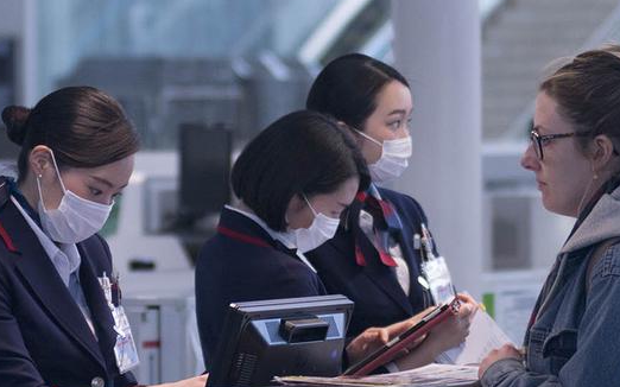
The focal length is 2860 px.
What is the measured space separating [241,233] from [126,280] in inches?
188

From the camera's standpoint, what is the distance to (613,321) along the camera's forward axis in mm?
4289

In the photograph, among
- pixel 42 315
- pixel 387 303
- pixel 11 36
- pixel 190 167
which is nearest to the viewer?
pixel 42 315

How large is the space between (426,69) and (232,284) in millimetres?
4408

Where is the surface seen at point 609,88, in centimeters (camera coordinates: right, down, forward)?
(49, -17, 470)

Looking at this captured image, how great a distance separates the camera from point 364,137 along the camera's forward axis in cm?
711

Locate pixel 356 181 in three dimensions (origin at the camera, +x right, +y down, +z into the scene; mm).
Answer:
(100, -27, 6091)

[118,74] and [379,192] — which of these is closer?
[379,192]

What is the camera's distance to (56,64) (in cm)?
2953

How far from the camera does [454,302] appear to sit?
5.47 metres

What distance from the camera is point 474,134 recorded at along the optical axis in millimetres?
10310

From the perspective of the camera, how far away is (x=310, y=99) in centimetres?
730

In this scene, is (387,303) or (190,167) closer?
(387,303)

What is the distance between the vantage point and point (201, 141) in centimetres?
1361

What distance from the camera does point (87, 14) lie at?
30.0 metres

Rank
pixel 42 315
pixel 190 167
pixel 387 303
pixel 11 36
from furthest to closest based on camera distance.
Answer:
pixel 11 36 > pixel 190 167 > pixel 387 303 > pixel 42 315

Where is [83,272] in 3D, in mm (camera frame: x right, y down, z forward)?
(-447, 156, 5657)

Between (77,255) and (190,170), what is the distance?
26.3 ft

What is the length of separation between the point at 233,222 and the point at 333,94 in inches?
51.1

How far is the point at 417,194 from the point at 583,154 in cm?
552

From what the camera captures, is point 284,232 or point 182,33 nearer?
point 284,232

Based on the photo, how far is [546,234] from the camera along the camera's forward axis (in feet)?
45.8

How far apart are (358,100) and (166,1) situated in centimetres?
2331
